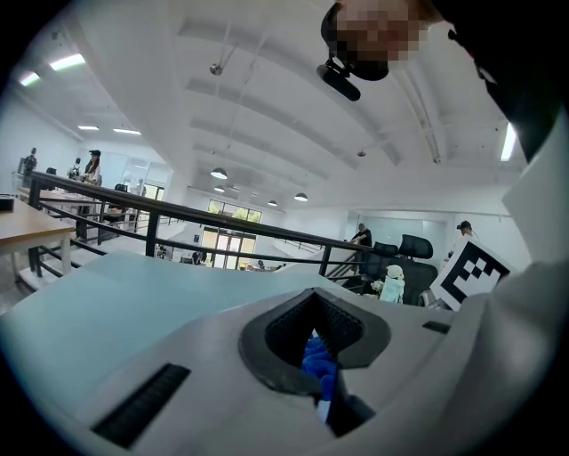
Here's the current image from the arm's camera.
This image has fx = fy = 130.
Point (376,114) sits 2.03 m from the camera.
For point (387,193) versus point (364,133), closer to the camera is point (364,133).
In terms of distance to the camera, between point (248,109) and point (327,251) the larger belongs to point (248,109).
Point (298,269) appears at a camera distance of 3.06 m.
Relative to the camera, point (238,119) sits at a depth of 3.22 m.
